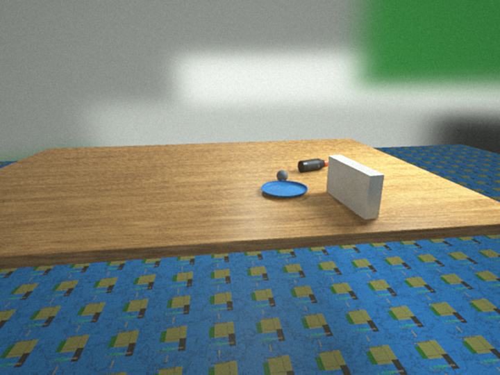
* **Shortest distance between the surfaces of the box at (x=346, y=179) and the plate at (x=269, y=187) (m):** 0.06 m
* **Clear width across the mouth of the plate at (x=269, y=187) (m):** 0.14 m
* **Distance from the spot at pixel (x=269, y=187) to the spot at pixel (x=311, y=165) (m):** 0.23 m
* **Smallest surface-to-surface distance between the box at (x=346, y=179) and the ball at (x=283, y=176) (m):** 0.14 m
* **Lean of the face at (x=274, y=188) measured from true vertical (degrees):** 89°
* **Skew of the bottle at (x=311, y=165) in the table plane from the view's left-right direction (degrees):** 24°
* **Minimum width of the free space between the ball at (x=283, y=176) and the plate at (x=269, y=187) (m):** 0.01 m
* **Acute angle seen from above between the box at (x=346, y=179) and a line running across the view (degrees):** 77°
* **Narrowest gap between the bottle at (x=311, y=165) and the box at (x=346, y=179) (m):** 0.19 m
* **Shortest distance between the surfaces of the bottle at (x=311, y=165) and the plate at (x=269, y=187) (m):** 0.13 m
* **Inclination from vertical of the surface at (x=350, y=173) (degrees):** 0°
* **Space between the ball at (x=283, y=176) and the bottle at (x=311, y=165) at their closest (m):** 0.10 m
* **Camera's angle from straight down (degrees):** 71°
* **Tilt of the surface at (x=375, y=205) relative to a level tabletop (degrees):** 90°
